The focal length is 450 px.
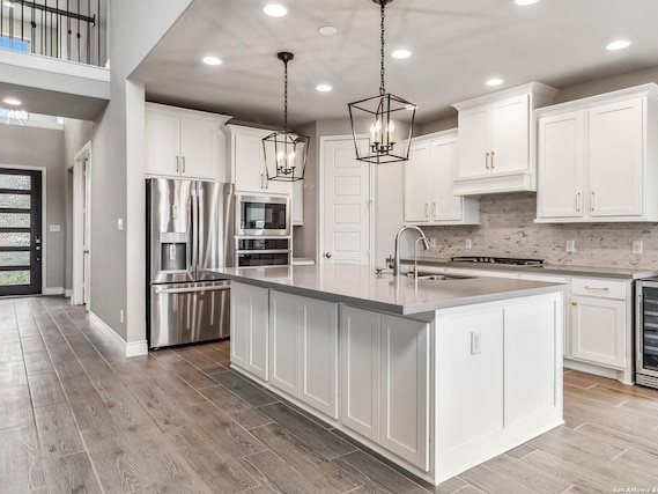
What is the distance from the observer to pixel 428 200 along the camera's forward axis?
550 cm

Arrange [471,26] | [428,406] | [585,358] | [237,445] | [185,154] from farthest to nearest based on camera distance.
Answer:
[185,154]
[585,358]
[471,26]
[237,445]
[428,406]

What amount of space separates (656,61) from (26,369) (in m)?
6.04

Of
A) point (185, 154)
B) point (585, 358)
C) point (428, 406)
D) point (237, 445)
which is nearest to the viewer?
point (428, 406)

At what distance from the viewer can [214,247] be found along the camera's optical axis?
4.98m

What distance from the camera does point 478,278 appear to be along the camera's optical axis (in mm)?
2975

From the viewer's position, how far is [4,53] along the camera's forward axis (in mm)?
4310

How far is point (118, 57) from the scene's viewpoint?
15.1 ft

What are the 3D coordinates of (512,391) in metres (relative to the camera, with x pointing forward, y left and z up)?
(2.43, -1.01, -0.80)

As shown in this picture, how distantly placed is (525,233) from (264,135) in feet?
10.5

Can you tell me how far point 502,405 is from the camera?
2.37m

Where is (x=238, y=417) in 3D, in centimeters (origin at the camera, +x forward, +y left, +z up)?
(290, 58, -110)

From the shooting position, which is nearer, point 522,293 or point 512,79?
point 522,293

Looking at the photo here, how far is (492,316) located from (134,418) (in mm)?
2315

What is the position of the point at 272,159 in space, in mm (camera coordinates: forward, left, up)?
(5547, 698, 1089)

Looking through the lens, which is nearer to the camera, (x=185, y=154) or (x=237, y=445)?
(x=237, y=445)

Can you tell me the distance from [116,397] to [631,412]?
3597mm

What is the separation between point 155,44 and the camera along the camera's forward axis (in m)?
3.54

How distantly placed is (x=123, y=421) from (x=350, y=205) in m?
3.70

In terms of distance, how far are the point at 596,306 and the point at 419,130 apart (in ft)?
11.0

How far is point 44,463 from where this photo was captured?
2.35 meters

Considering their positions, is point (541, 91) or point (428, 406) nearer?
point (428, 406)

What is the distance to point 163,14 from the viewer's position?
3.38 metres
